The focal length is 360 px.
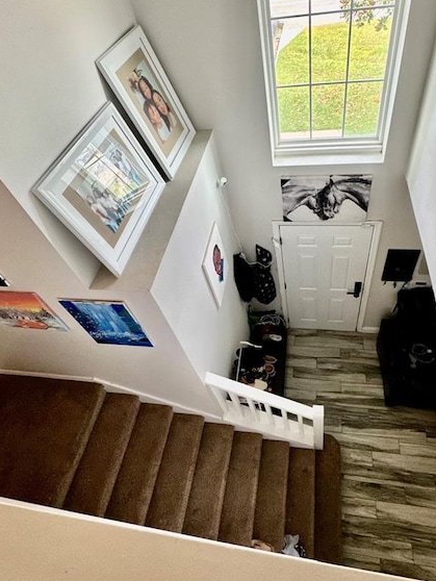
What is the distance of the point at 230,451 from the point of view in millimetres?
2719

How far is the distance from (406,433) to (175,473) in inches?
79.2

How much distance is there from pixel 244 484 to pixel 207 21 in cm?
292

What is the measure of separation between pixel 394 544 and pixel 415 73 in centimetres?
317

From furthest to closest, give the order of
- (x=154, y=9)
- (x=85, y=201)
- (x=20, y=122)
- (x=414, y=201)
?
(x=414, y=201)
(x=154, y=9)
(x=85, y=201)
(x=20, y=122)

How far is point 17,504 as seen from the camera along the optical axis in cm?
80

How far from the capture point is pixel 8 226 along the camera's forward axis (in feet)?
4.62

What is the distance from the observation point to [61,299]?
1.79 metres

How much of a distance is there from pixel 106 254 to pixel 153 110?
3.10 ft

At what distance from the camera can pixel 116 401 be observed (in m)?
2.60

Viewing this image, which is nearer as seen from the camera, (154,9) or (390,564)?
(154,9)

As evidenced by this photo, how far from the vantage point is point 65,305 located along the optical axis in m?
1.83

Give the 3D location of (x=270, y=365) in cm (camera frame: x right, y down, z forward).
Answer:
(51, 68, 344)

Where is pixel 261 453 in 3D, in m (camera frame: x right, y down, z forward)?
(0.35, 1.21, 2.87)

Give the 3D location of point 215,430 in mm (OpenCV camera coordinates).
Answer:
(2, 995, 2757)

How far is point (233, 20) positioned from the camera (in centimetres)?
182

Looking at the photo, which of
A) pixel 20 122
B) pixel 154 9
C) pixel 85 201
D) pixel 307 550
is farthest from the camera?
pixel 307 550

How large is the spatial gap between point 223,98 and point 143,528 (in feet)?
7.41

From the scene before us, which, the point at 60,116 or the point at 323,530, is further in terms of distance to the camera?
the point at 323,530

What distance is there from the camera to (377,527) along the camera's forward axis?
2.77 meters

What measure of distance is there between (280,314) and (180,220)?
2353 mm

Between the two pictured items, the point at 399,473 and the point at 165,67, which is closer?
the point at 165,67

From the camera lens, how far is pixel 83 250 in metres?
1.64
